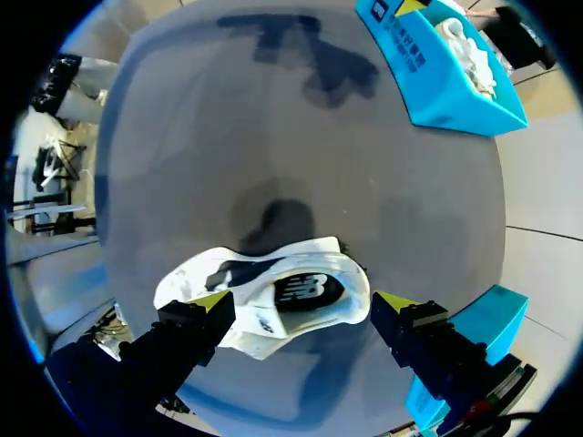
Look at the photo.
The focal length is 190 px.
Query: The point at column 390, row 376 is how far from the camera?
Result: 30.6 cm
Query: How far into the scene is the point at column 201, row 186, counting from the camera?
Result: 23.9 cm
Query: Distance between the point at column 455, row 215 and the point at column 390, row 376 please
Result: 38.2 cm
